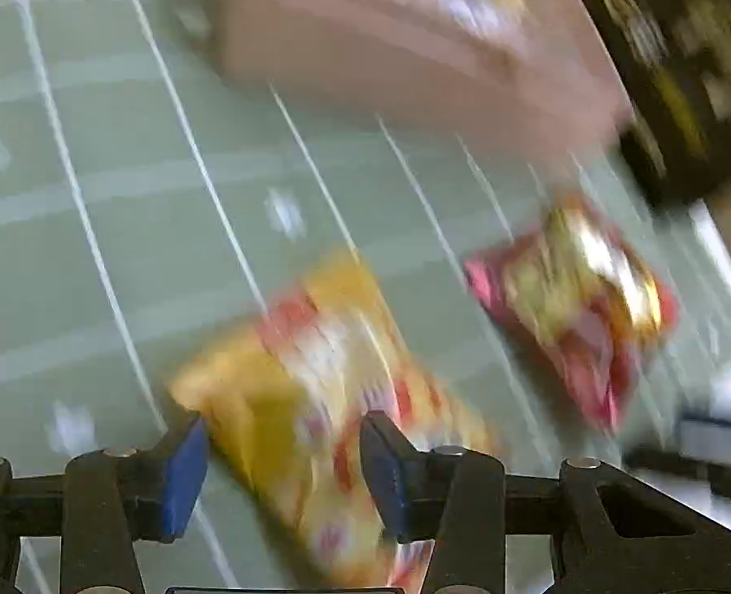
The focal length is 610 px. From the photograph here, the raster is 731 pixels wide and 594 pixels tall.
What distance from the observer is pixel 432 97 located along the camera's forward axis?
0.823 feet

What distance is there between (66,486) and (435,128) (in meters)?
0.231

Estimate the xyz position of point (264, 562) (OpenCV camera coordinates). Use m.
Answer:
(-0.027, 0.077, 0.163)

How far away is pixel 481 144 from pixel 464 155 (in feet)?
0.035

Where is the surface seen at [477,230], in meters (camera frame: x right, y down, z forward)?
(0.050, -0.029, 0.269)

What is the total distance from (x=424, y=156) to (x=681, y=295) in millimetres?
210

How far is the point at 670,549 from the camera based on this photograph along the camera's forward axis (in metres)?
0.069

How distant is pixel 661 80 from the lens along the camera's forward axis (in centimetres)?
36.1

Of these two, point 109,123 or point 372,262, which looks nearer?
point 109,123

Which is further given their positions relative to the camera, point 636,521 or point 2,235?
point 2,235

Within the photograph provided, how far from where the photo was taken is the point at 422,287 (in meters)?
0.237

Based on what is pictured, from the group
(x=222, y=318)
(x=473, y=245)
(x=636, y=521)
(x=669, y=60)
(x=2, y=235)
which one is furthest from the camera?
(x=669, y=60)

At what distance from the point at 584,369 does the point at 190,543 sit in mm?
169

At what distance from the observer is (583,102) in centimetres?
26.5

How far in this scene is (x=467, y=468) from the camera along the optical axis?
0.320ft

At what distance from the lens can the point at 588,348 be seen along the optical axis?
0.246 meters

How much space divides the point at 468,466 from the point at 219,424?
0.086m

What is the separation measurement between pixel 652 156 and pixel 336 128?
0.788ft

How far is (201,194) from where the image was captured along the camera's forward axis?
0.200 metres

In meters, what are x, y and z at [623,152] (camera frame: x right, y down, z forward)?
(0.183, -0.098, 0.391)

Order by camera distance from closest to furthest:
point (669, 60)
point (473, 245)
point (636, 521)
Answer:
point (636, 521) → point (473, 245) → point (669, 60)

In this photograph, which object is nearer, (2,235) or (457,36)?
(2,235)

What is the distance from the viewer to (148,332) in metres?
0.172
